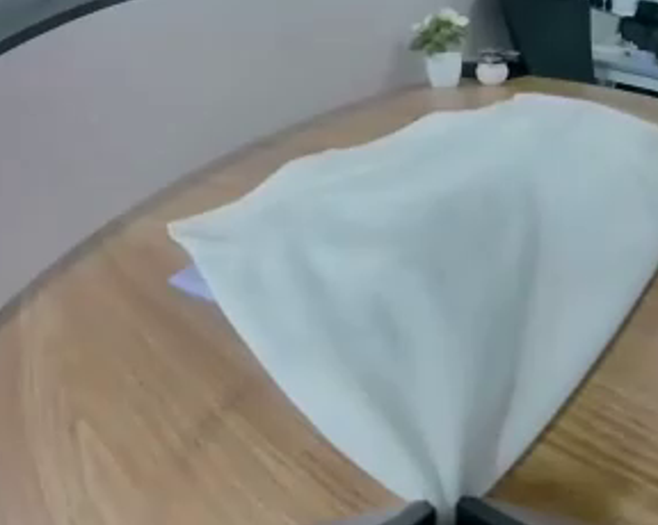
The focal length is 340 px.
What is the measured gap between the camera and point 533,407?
106 mm

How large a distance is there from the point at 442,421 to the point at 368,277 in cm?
8.8

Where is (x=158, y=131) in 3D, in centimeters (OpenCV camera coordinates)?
(-22.3, -17.1, 45.2)

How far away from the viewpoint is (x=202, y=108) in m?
0.480

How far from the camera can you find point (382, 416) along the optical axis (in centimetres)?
12.2

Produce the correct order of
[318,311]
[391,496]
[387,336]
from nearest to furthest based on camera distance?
[391,496], [387,336], [318,311]

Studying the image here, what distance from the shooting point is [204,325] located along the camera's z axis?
213mm

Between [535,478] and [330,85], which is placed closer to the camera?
[535,478]

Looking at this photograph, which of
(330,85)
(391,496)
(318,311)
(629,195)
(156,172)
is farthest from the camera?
(330,85)

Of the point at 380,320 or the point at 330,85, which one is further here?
the point at 330,85

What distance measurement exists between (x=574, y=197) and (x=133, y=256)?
379 millimetres

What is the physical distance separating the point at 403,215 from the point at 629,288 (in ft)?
0.468

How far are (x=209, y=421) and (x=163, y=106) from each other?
42.8cm

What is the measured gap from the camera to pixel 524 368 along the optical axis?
0.120 meters

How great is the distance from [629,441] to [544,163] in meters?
0.244

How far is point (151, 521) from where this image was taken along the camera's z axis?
0.121 m

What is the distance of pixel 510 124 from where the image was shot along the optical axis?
343 mm

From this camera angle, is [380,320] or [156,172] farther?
[156,172]

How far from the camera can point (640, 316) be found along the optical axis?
122 millimetres

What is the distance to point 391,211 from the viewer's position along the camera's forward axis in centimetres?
23.0

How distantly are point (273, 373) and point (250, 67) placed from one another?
48.6 centimetres

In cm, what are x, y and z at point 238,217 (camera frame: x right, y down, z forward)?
(-7.3, -3.7, 29.4)

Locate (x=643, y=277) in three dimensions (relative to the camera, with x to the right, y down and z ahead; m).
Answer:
(0.168, 0.000, 0.138)
